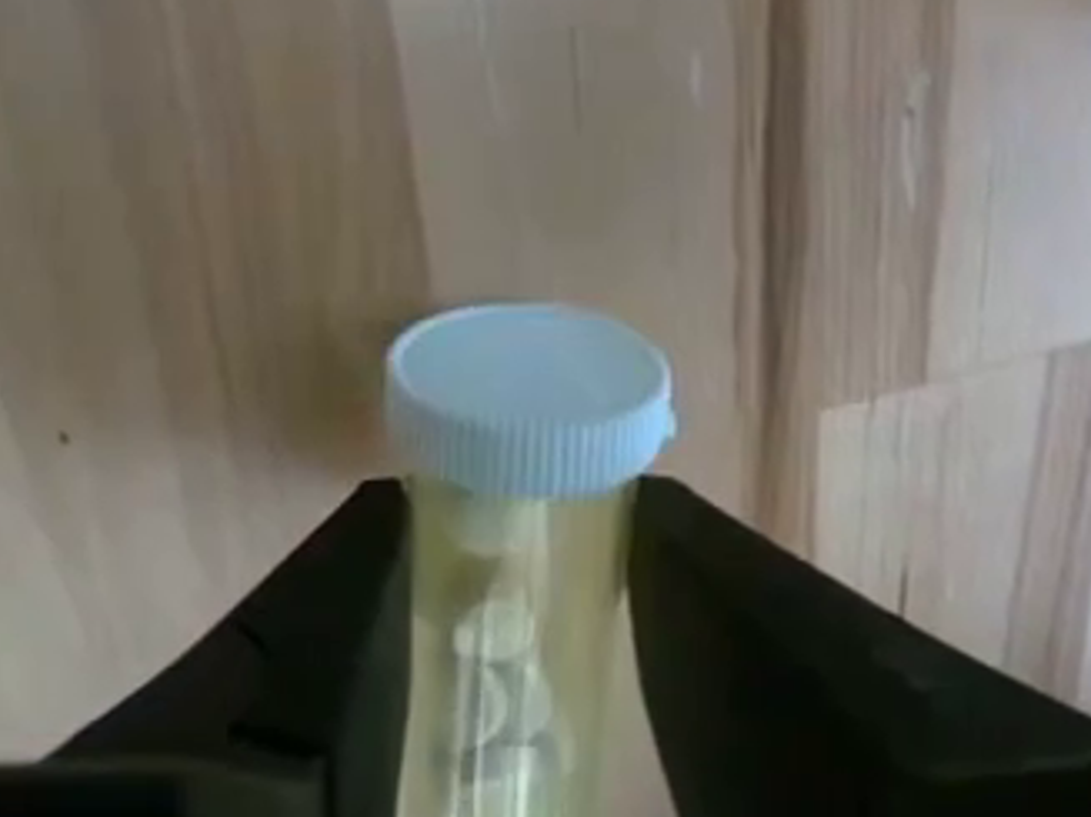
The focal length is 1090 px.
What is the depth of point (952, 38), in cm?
10.6
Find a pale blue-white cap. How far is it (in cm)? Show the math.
Pixel: (532, 415)
Edge pixels: (388, 401), (668, 401)
Apparent size = 668 - 388 = 280 px
True size ≈ 2.4 cm
Distance from the camera = focal length × true size / apparent size = 1090 × 2.4 / 280 = 9.3 cm
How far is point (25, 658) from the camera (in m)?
0.107
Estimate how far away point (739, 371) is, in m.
0.115
